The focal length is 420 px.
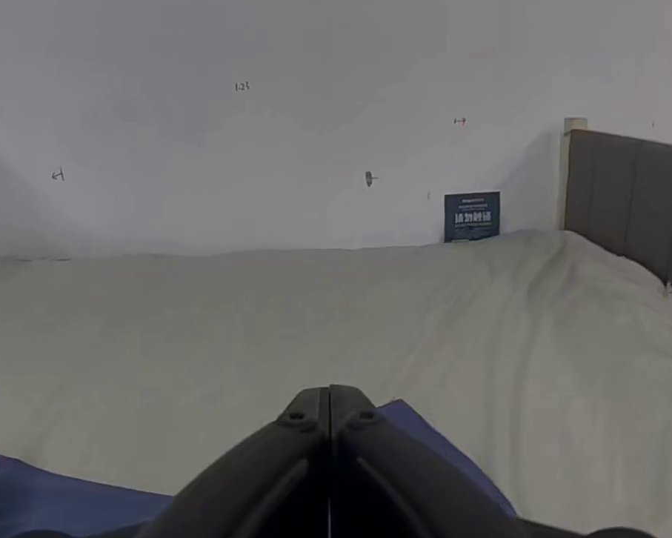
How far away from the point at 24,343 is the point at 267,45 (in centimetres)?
94.1

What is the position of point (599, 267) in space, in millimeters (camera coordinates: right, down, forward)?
(579, 10, 813)

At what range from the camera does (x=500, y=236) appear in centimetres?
120.8

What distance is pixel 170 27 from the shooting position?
98.9 centimetres

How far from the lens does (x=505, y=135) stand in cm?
113.1

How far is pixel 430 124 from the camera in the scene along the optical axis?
43.98 inches

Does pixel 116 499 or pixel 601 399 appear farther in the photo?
pixel 601 399

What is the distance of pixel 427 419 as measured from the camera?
50.5cm

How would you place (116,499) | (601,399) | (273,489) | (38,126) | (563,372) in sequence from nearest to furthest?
(273,489), (116,499), (601,399), (563,372), (38,126)

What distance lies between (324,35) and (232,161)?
1.434ft

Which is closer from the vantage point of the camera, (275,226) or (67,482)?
(67,482)

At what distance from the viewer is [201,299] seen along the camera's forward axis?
0.869 m

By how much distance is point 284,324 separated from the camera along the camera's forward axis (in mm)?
761

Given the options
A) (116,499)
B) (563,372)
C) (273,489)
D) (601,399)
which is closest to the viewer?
(273,489)

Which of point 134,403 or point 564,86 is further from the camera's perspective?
point 564,86

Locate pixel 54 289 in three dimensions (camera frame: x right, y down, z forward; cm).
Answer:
(-70.9, 6.9, 91.3)

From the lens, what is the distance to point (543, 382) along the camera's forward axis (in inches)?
20.94

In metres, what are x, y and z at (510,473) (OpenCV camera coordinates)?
(0.191, 0.229, 0.409)

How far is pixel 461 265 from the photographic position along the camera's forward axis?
951mm

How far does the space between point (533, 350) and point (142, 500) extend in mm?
567

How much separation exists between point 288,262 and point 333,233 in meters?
0.217

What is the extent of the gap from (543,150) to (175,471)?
1.234 meters

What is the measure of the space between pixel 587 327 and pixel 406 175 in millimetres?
692
